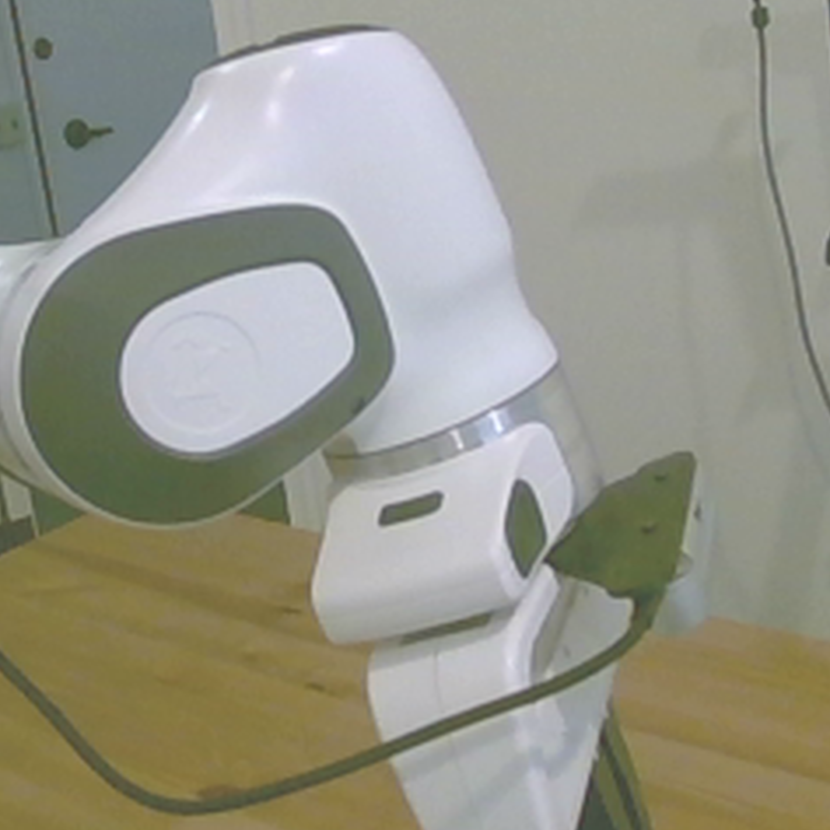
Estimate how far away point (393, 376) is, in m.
0.419
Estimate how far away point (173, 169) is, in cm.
40.4
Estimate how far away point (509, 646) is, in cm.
38.9
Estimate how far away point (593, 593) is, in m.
0.500
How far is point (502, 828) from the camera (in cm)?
39.0
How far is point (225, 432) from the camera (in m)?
0.381
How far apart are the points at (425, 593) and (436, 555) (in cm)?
1.2
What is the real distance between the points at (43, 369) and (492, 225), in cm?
14.8
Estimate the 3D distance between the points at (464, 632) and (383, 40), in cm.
18.0
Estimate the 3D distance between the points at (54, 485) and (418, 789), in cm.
13.6
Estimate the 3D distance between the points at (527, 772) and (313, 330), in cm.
13.7
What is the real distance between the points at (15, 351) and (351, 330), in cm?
9.4
